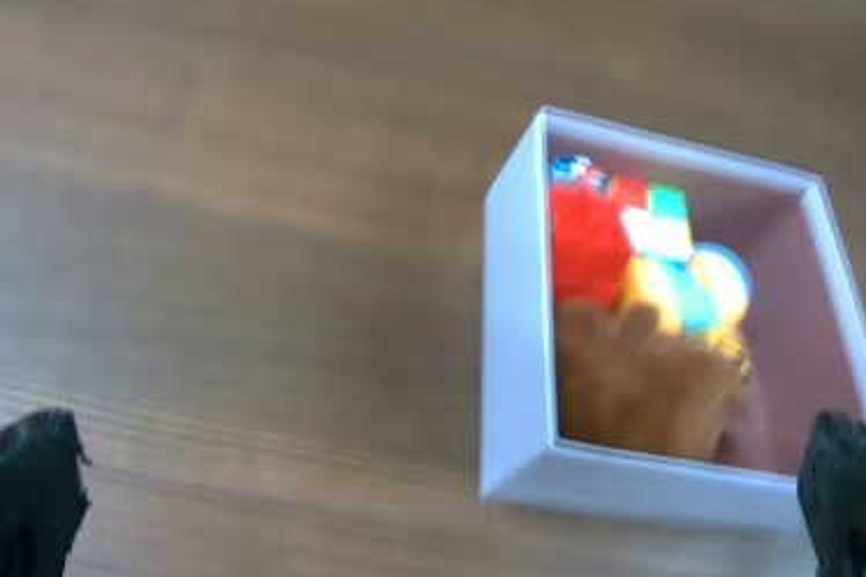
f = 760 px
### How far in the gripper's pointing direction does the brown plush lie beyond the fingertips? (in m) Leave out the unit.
0.211

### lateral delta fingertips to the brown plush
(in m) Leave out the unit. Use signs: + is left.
-0.097

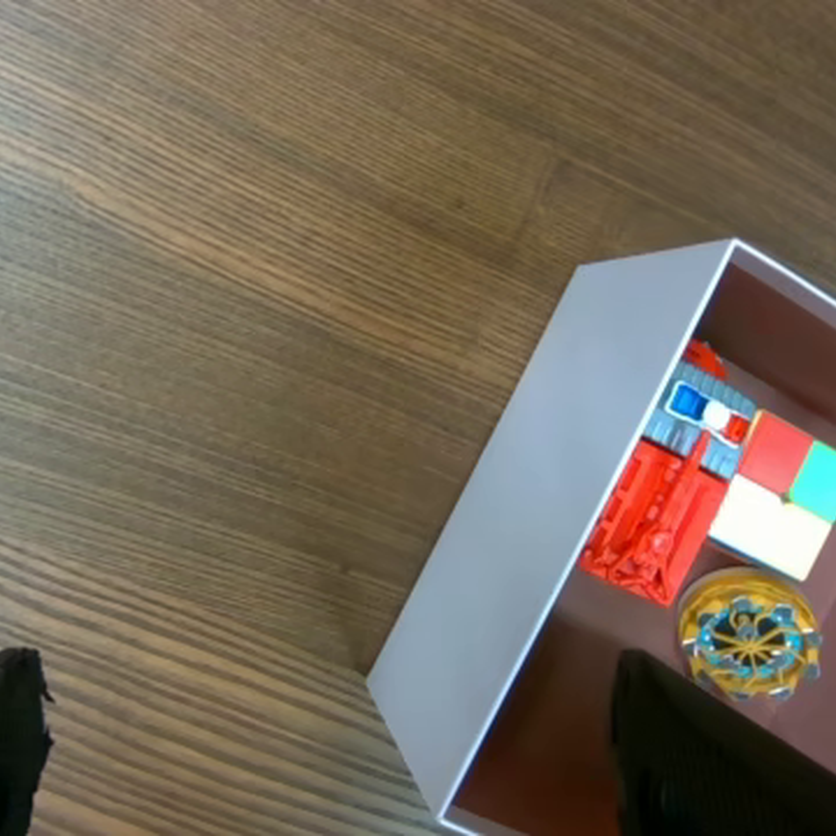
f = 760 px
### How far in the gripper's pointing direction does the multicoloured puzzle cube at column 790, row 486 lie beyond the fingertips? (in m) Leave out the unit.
0.161

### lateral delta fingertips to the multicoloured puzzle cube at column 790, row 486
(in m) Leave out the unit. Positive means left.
-0.165

